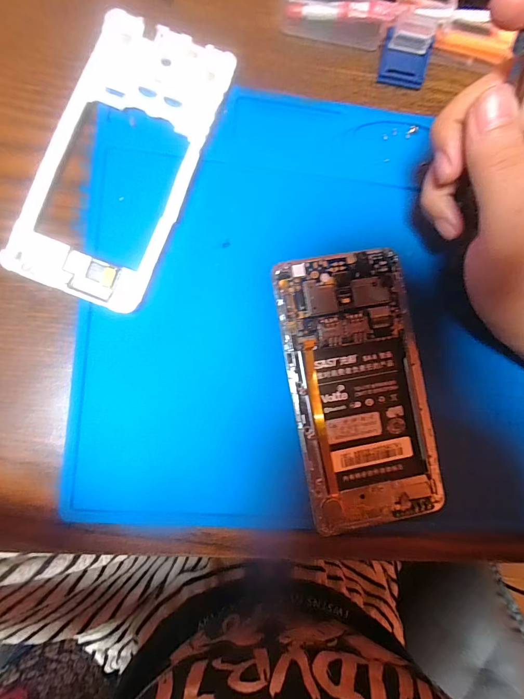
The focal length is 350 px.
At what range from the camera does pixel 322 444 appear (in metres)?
0.18

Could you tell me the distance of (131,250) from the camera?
0.18 m

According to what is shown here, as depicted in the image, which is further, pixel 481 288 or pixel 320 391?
pixel 320 391

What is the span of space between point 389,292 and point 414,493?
0.11 meters

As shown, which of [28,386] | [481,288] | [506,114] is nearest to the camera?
[506,114]

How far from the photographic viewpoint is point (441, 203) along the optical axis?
0.16 meters

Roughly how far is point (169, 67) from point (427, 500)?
0.26 meters

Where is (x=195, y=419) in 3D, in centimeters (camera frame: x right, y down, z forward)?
(-3.5, 3.7, 18.9)

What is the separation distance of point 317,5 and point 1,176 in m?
0.19

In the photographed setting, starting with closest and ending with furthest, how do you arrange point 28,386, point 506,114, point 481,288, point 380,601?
point 506,114, point 481,288, point 28,386, point 380,601

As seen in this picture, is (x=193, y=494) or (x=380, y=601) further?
(x=380, y=601)

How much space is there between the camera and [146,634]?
0.34 m

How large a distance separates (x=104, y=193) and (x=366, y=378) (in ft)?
0.54

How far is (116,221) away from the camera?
0.584 feet

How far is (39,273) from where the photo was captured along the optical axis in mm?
171

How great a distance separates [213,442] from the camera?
0.619ft

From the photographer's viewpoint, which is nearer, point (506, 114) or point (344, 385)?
point (506, 114)

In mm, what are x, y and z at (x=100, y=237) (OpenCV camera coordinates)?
(-80, -55, 176)

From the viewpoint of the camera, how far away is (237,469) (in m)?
0.19

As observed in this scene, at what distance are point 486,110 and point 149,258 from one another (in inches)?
5.92

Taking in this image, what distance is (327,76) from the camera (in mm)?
198

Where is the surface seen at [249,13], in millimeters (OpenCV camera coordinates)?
(-7, -184, 194)

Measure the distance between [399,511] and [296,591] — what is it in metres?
0.22
